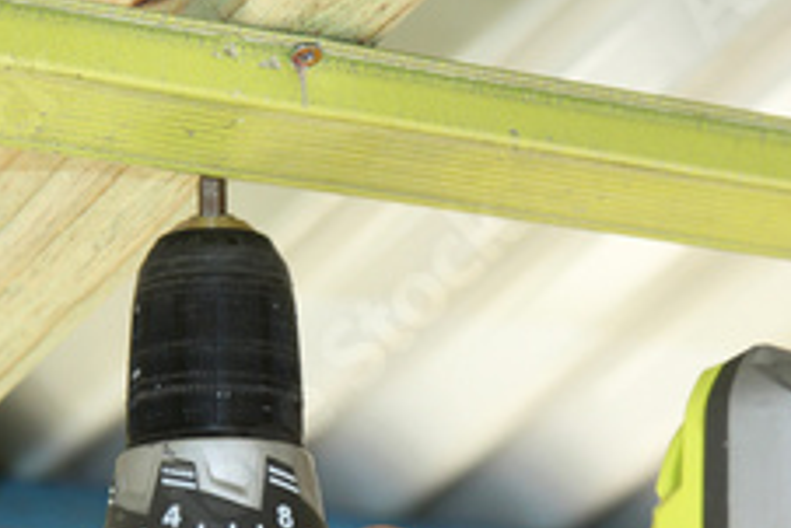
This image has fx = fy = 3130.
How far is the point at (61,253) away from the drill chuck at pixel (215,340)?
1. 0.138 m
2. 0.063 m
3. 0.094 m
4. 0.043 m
2. 0.063 m
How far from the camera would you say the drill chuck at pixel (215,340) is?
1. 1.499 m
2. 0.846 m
2. 0.846 m
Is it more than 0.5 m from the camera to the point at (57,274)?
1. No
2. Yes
2. Yes
